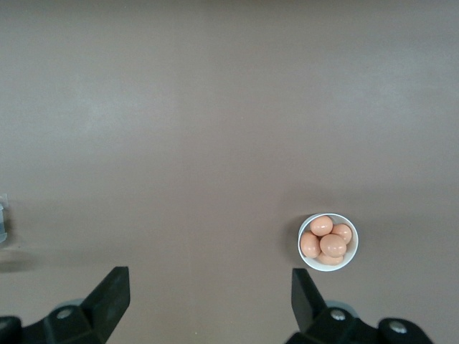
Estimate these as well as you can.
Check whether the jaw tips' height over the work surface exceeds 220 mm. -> Yes.
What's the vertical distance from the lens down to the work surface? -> ~564 mm.
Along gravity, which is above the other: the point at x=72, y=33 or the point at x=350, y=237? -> The point at x=350, y=237.
